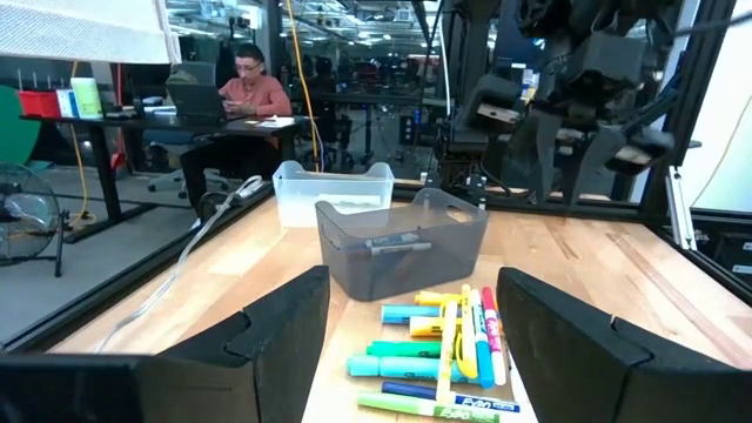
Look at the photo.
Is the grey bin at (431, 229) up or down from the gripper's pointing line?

To aim directly at the grey bin at (431, 229), the end effector must shift, in its own frame, down.

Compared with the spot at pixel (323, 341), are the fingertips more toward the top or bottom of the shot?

The fingertips are nearer the top of the shot than the spot at pixel (323, 341).

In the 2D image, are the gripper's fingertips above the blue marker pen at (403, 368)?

Yes.

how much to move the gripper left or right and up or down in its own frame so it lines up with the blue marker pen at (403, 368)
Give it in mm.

Aligning the claw with the blue marker pen at (403, 368) in the gripper frame takes 9 millimeters right and 170 millimeters down.

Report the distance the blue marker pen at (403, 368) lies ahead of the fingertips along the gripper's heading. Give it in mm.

The axial distance from the jaws to the blue marker pen at (403, 368) is 155 millimeters.

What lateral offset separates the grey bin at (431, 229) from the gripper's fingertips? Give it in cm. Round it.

The horizontal offset in the image from the tool tip to the grey bin at (431, 229) is 5 centimeters right.

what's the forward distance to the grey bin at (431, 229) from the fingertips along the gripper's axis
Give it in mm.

The forward offset of the grey bin at (431, 229) from the gripper's fingertips along the gripper's axis is 299 millimeters.

